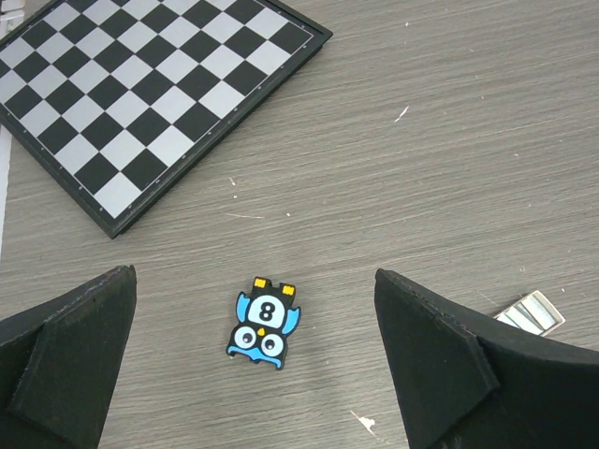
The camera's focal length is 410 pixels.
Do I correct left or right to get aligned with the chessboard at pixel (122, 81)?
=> Left
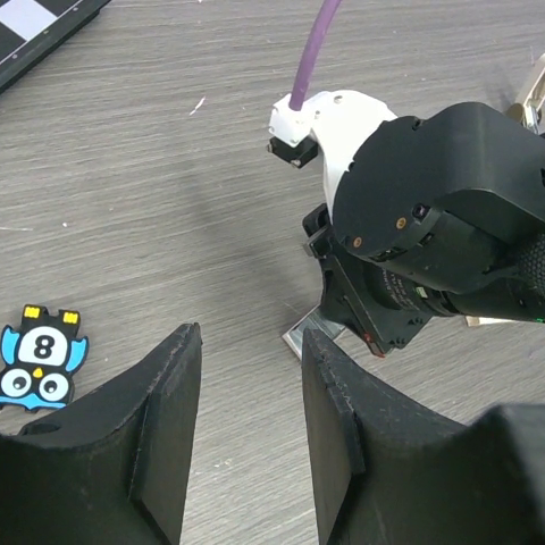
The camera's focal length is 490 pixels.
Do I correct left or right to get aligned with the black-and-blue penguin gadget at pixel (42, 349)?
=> Left
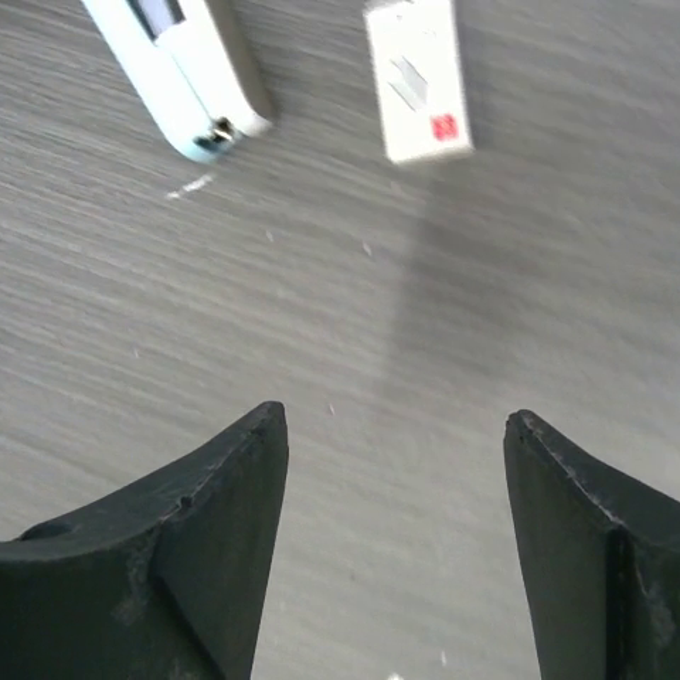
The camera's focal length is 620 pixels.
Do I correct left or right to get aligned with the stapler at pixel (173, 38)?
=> Left
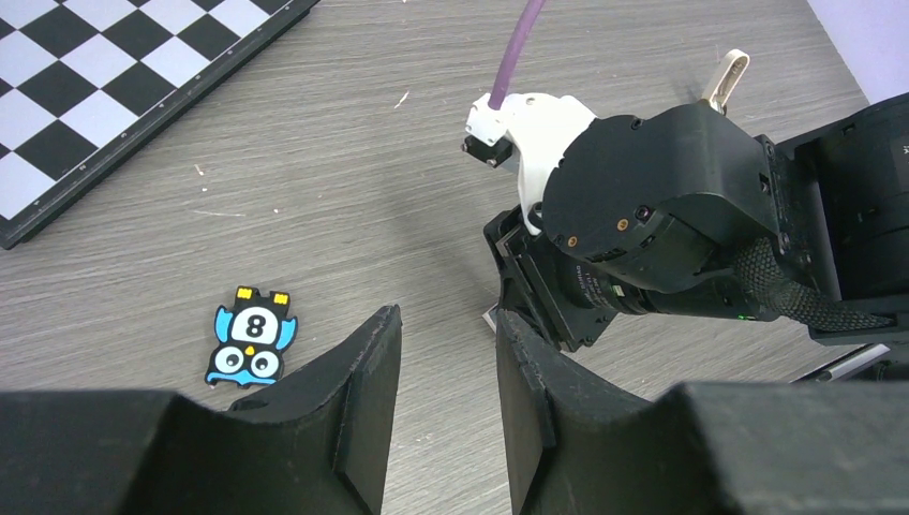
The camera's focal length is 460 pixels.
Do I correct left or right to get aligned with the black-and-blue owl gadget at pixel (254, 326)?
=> Left
